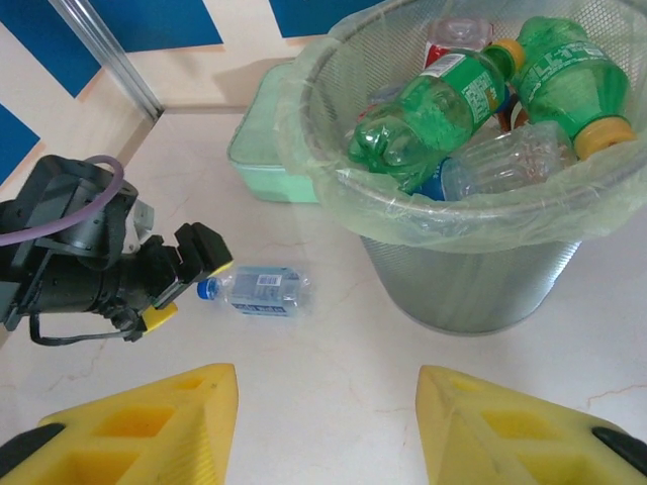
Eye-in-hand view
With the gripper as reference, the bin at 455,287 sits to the right.
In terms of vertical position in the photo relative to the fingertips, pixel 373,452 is further down.
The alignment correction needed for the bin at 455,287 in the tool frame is 11.4cm to the right and 12.1cm down.
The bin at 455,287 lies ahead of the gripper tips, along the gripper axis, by 22.7cm.
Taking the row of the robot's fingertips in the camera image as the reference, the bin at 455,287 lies above it.
